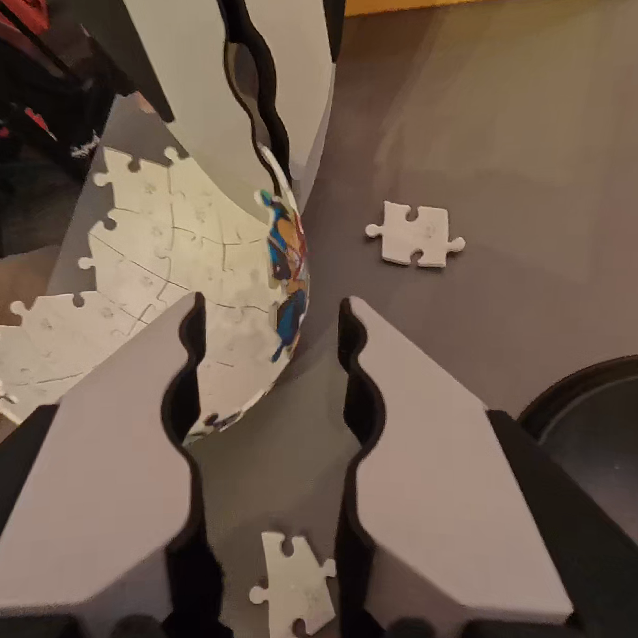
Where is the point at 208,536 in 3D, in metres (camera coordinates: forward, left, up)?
(0.196, 0.044, -0.085)

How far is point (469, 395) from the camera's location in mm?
99

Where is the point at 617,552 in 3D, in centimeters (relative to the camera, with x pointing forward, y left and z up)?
(7.1, -3.9, -3.1)

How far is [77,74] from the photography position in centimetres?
193.7

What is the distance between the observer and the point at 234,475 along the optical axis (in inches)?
8.05

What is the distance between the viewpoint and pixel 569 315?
7.12 inches

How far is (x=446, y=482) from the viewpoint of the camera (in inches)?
3.13

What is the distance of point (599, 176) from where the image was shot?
0.654 ft

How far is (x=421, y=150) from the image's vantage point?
9.38 inches

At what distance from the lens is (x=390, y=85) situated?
10.43 inches

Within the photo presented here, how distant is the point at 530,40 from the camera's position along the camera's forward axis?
23.9cm

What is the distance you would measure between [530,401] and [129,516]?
0.14 metres

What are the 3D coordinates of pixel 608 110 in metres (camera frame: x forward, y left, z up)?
(0.209, -0.104, 0.075)
